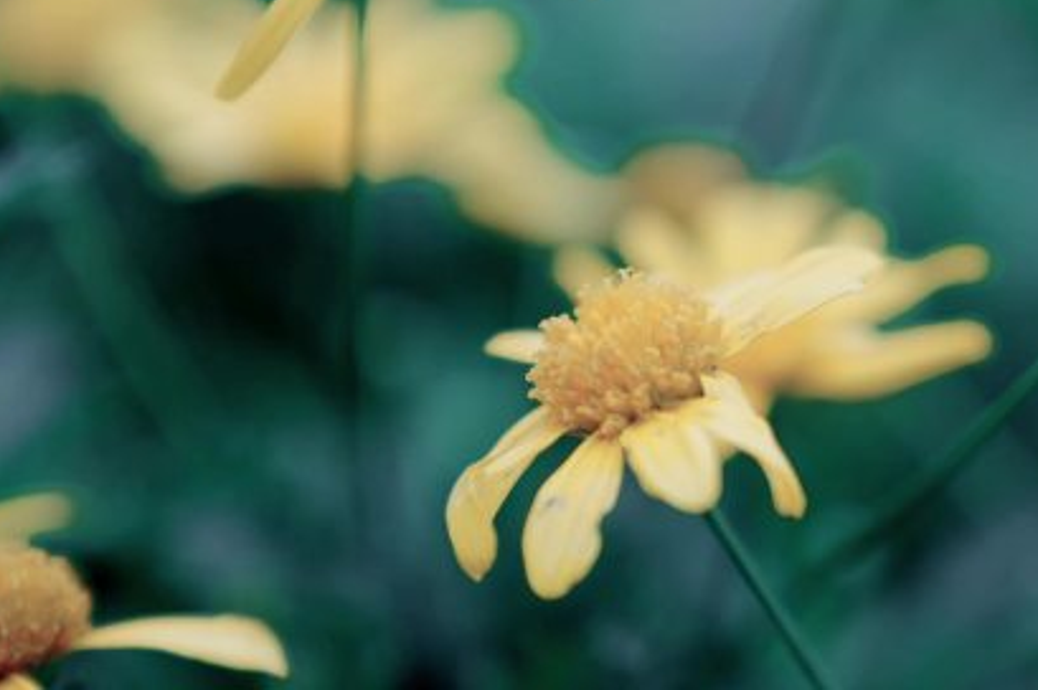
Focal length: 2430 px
Measured from the camera, the point at 151,219 is 33.0cm away.
The camera is separated from the daisy with drooping petal seen at 640,407 by 20.2cm.
As far as I can tell, the thin dark stem seen at 356,227 is 22.5cm from the camera.
The curved stem seen at 1006,402 lies at roughly 20.3cm from the camera.
